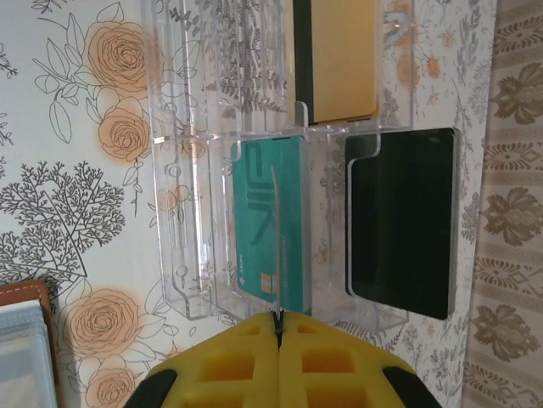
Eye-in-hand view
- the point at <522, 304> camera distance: 38 cm
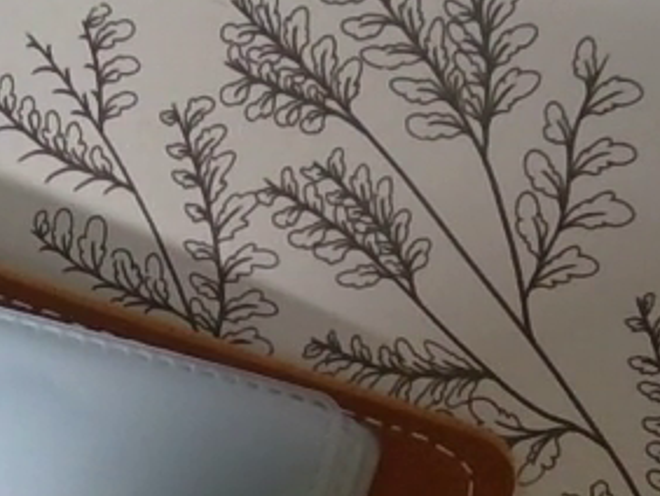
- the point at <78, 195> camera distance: 9 cm
